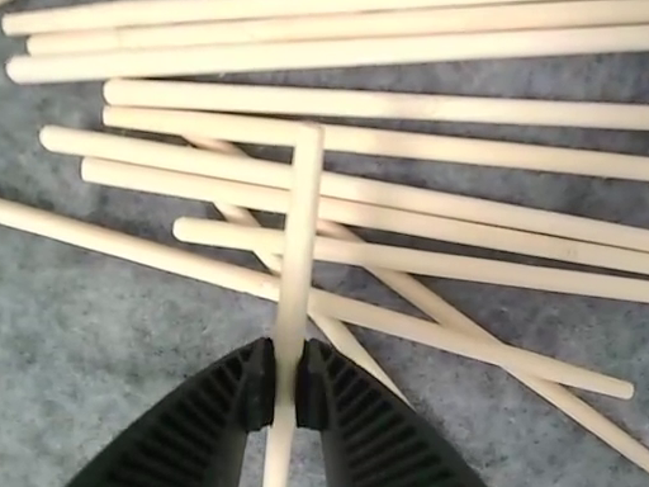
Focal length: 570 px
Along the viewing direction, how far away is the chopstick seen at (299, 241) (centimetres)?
12.2
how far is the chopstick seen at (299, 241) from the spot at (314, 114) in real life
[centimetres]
4.1
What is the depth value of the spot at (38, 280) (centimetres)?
15.2
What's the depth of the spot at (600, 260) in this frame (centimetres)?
15.9
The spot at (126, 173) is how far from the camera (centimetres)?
14.6
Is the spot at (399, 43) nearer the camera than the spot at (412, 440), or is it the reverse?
spot at (412, 440)
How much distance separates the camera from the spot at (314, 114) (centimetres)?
14.8
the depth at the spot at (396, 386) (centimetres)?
16.3
